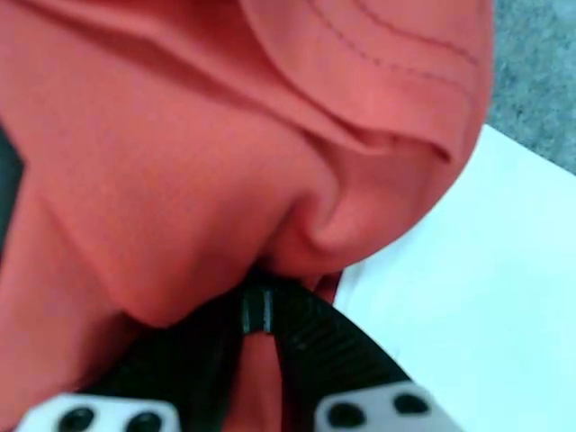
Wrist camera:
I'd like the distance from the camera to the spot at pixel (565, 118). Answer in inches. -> I'd estimate 6 inches.
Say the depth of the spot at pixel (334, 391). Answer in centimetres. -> The spot at pixel (334, 391) sits about 8 centimetres away.
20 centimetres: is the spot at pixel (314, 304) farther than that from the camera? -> no
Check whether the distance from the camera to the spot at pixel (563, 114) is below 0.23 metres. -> yes
